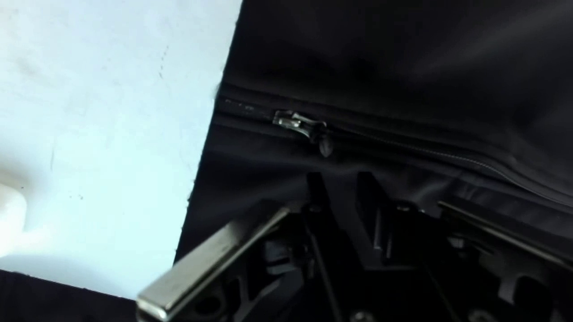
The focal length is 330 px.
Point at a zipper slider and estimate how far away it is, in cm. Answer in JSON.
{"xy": [289, 120], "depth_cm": 16.9}
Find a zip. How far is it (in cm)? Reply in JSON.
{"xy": [319, 131], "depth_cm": 17.3}
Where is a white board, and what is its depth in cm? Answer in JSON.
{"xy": [112, 63], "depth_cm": 14.9}
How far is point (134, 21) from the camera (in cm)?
14.2
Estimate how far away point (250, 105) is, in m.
0.16
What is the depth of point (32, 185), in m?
0.17
